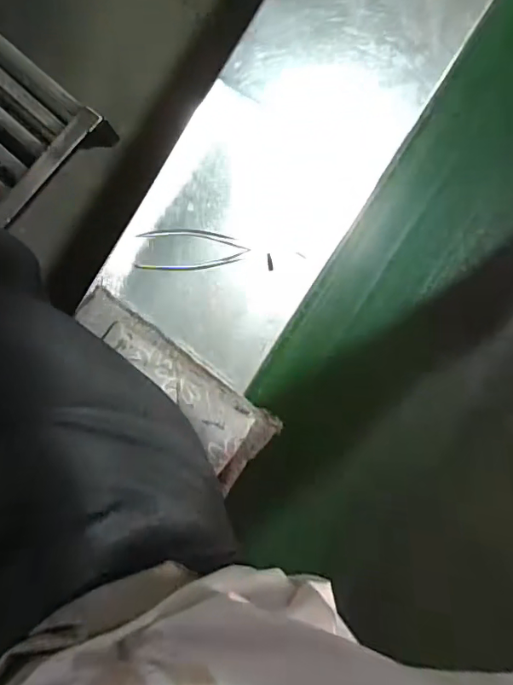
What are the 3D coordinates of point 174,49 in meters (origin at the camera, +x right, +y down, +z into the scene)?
(-0.232, -0.841, 1.286)

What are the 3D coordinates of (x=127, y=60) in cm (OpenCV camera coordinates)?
(-37.1, -81.5, 128.6)

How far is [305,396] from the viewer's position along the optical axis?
64.9 cm

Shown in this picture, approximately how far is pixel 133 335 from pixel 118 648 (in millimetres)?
277

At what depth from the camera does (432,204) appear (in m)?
0.643

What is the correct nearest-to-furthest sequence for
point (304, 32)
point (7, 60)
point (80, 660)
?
point (80, 660)
point (304, 32)
point (7, 60)

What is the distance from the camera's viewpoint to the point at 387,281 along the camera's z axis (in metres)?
0.633

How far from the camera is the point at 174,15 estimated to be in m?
1.223

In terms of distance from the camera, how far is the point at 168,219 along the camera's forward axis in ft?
1.787

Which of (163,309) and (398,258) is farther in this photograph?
(398,258)

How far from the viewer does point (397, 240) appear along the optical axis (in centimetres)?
63.4

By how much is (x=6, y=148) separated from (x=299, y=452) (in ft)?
2.679

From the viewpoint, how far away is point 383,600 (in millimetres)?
603

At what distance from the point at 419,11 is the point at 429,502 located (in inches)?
21.93

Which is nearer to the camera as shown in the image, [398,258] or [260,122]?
[260,122]

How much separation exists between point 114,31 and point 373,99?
1034mm

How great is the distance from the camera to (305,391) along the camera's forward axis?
64.9 cm

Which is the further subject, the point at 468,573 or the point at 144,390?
the point at 468,573

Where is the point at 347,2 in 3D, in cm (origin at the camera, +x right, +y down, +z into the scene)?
(10.8, -39.5, 53.1)

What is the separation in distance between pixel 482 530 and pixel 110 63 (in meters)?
1.368

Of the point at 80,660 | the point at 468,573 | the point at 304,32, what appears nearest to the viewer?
the point at 80,660

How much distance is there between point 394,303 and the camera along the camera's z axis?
24.97 inches

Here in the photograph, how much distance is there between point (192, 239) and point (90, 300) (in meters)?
0.135
